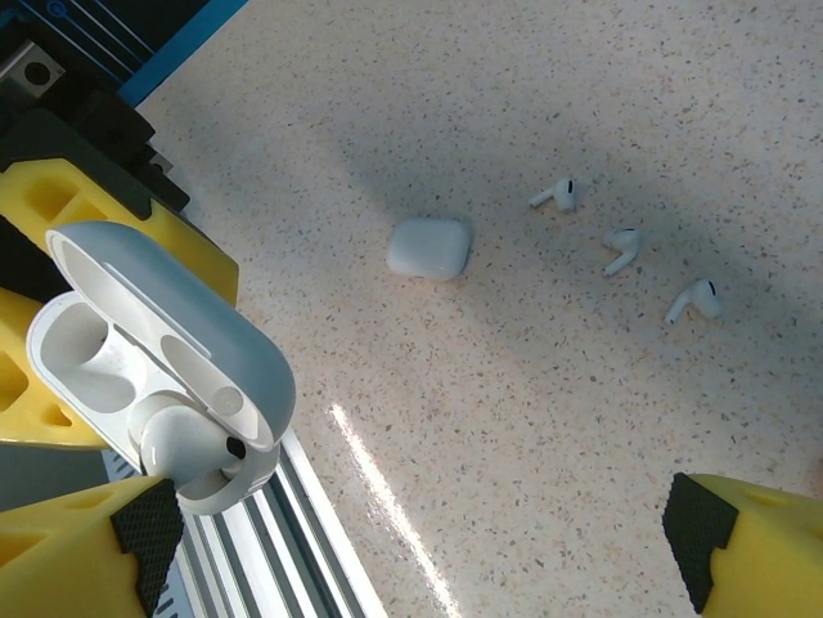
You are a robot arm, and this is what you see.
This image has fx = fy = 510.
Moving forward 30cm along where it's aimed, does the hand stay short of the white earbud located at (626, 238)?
no
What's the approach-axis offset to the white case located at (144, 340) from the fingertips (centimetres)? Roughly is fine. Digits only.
2
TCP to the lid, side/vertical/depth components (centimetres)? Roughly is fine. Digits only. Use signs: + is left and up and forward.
(4, 3, 1)
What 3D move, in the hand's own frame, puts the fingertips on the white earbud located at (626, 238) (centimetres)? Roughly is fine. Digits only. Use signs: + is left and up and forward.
(-13, -2, 23)
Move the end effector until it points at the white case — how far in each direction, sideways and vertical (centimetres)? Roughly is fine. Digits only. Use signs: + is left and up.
(5, 2)
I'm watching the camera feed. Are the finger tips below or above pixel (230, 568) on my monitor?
above
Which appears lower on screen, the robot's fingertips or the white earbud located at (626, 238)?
the robot's fingertips
